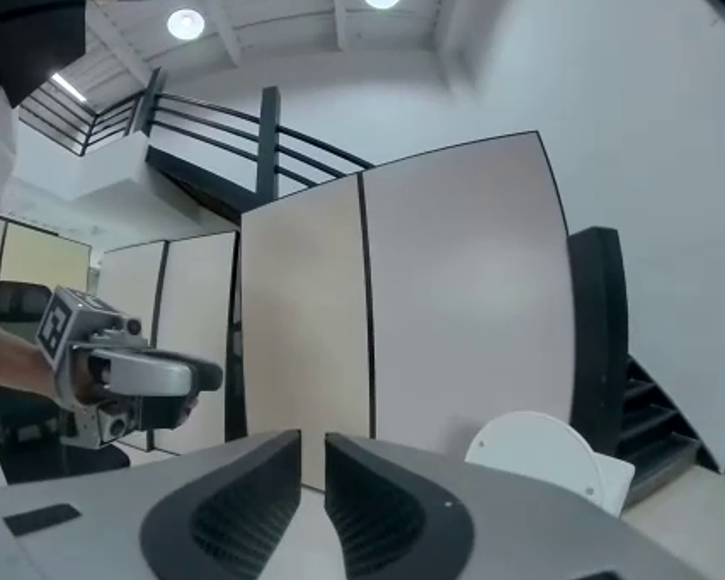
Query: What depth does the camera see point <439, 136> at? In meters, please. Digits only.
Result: 3.508
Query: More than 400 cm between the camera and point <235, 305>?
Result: Nope
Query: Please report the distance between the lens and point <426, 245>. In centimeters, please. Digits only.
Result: 118.2
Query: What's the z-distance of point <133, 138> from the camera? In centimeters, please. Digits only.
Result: 184.2
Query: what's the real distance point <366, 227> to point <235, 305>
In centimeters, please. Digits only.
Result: 111.5
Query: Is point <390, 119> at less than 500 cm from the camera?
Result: Yep
